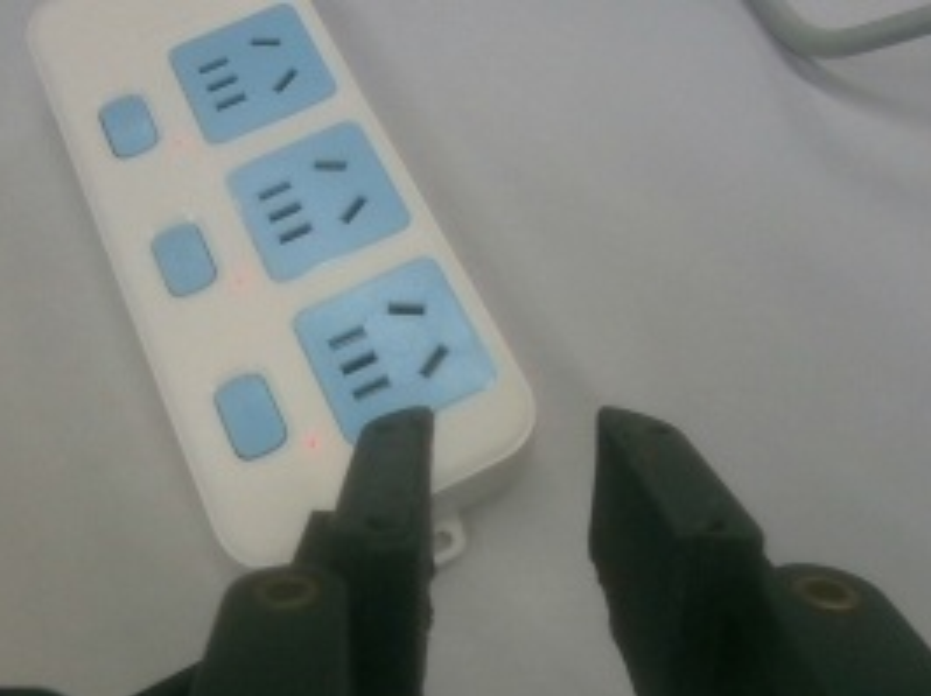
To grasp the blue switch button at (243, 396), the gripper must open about 1.2 cm.
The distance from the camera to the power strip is 16.5 cm.
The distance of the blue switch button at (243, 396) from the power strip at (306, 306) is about 2.4 cm.
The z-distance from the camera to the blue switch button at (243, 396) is 15.9 cm.
